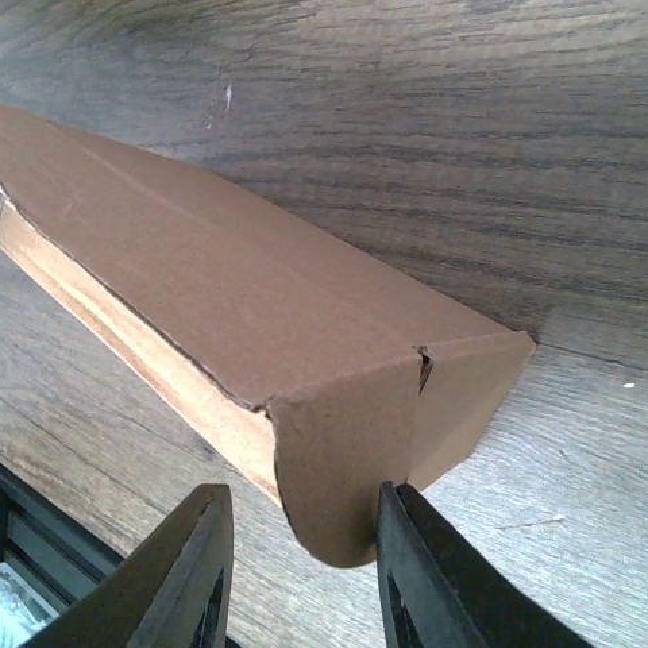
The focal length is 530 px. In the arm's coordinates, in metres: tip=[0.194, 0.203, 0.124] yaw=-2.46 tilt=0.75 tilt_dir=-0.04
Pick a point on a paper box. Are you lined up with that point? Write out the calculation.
Paper box: at (335, 377)
Spot straight below the gripper: (437, 453)
Offset right in the image ≈ 0.012 m (measured in the arm's xy plane; from this camera angle, the point appears left of the landing spot)
Offset up in the image ≈ 0.025 m
Image right, in the arm's axes = (cos(yaw), sin(yaw)) = (cos(-2.46), sin(-2.46)) = (-0.777, -0.630)
Image up, in the arm's axes = (-sin(yaw), cos(yaw)) = (0.630, -0.777)
Move = offset right × image right + offset up × image up = 0.012 × (-0.777, -0.630) + 0.025 × (0.630, -0.777) = (0.006, -0.027) m
Target = tip + move = (0.194, 0.203) + (0.006, -0.027) = (0.200, 0.176) m
Distance to move = √(0.006² + (-0.027)²) = 0.028 m
Lined up (within 0.02 m)? 0.028 ≥ 0.02, so no
